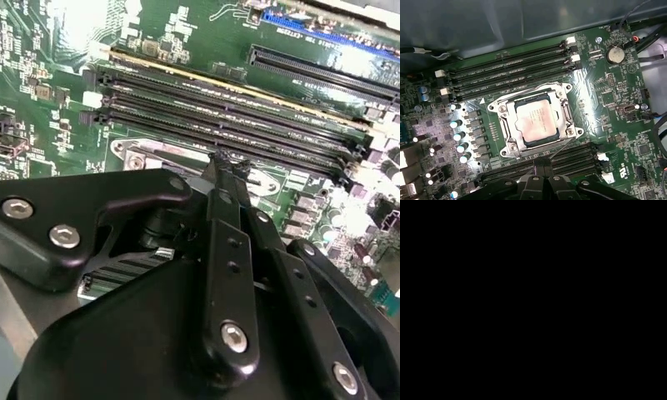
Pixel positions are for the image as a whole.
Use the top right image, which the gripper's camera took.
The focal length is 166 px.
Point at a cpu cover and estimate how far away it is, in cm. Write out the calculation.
Location: (563, 113)
Edge pixels: (501, 129), (570, 109)
Apparent size = sqrt((570 - 501)^2 + (129 - 109)^2) = 72 px
Actual size: about 8.2 cm
Distance from the camera = focal length * actual size / apparent size = 166 * 8.2 / 72 = 18.9 cm
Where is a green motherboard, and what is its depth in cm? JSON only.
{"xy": [608, 117], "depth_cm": 20.3}
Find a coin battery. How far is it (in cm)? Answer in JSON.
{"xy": [615, 54], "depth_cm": 19.7}
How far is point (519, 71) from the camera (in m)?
0.19
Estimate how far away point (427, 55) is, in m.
0.16
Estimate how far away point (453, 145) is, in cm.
19.2
